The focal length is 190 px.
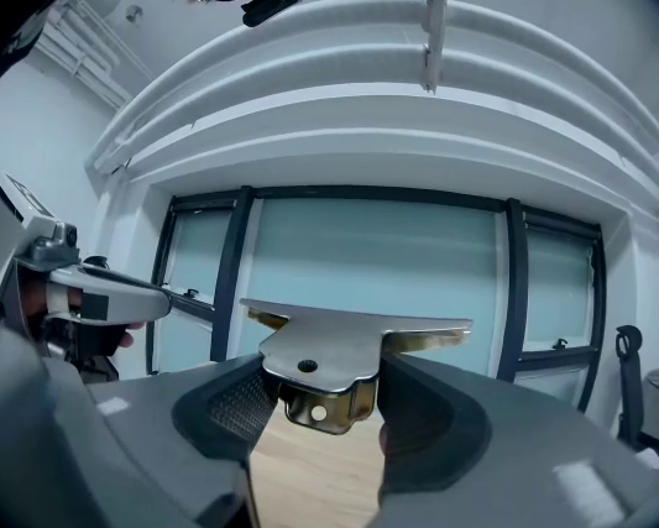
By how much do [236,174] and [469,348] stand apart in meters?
1.600

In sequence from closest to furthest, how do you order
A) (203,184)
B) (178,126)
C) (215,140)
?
(178,126) → (215,140) → (203,184)

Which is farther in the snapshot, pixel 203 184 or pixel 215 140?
pixel 203 184

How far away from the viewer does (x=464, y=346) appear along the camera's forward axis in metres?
0.789

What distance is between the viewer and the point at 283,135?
0.813 m

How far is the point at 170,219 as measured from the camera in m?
1.321

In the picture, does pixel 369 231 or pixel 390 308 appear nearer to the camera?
pixel 390 308

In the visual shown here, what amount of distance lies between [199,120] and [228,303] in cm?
107.3

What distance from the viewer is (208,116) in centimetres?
73.7

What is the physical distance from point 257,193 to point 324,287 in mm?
741

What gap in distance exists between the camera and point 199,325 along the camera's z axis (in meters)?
1.140

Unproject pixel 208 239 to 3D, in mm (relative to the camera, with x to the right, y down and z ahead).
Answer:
(-890, -181, 1235)

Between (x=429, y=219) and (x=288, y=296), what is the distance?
89.4cm

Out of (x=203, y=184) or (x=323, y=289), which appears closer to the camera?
(x=323, y=289)

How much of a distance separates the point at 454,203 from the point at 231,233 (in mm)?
1305

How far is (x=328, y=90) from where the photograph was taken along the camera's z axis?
62.2 cm

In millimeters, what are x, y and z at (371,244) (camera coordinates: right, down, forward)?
(225, -106, 983)

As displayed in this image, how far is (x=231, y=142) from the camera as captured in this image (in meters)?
0.902

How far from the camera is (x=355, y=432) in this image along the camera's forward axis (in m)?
0.457

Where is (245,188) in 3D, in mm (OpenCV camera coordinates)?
(-548, -491, 1114)

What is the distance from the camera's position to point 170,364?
1180mm

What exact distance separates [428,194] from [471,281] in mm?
511

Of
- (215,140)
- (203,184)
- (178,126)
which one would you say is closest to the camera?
(178,126)
